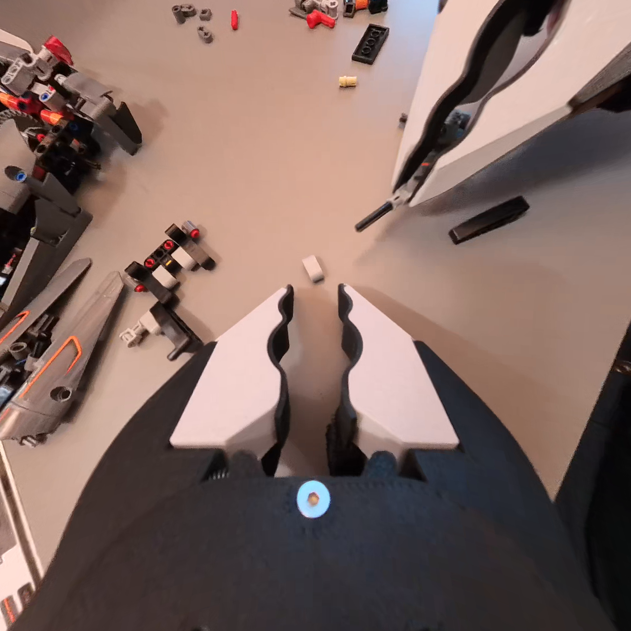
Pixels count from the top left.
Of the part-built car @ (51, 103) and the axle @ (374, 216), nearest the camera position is the axle.
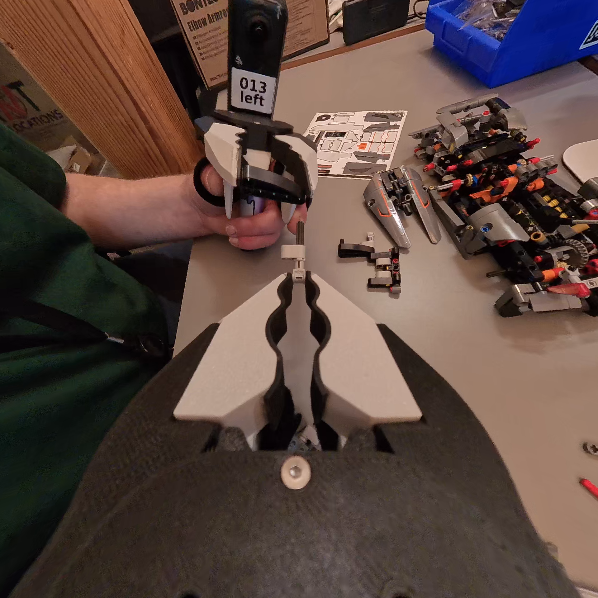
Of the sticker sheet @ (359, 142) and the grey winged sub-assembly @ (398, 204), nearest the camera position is the grey winged sub-assembly.
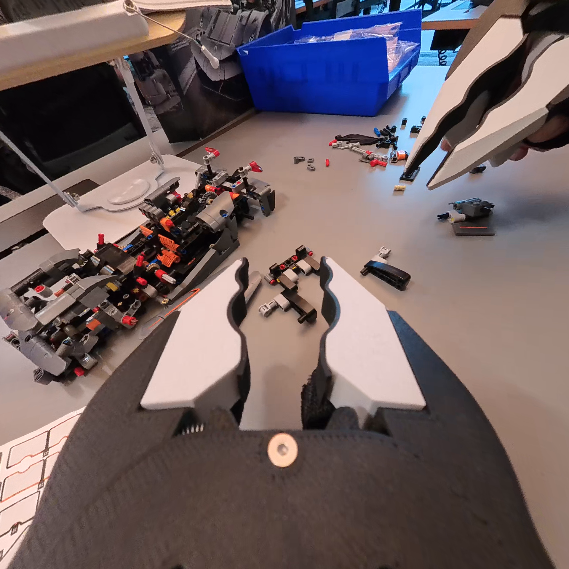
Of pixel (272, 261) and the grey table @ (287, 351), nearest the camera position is the grey table @ (287, 351).
